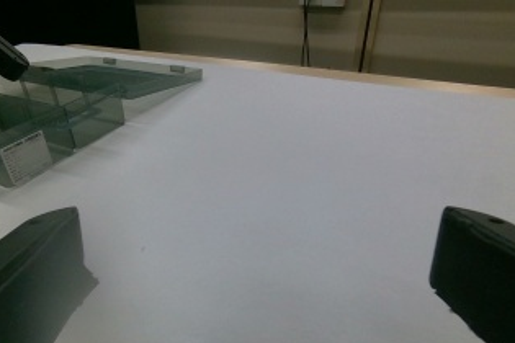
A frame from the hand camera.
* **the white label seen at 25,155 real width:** 31mm.
